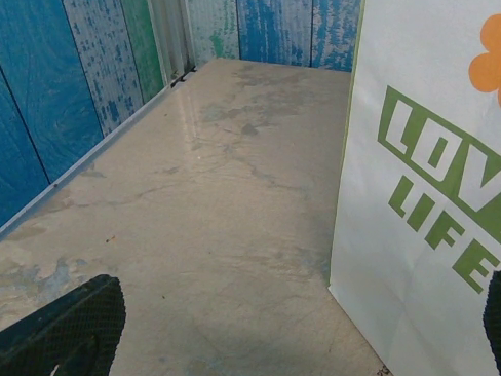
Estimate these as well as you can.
left or right from the jaws to the bag @ <433, 42>: right
forward fingertip travel left to the bag @ <433, 42> (millimeters): 51
Wrist image vertical direction from the tool axis for the bag @ <433, 42>: up
